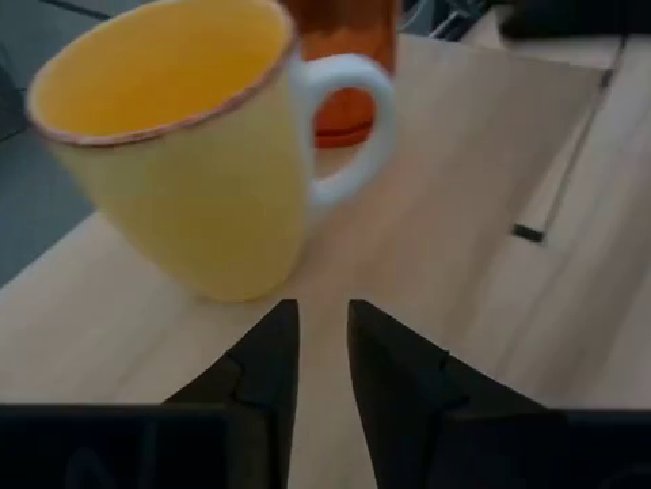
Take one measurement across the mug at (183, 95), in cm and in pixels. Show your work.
Physical span ≈ 10.1 cm
Edge pixels: (99, 25), (318, 207)
Apparent span = √((318 − 99)² + (207 − 25)²) = 285 px
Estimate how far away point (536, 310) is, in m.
0.32
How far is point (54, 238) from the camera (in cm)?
173.5
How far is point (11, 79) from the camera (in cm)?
257.5
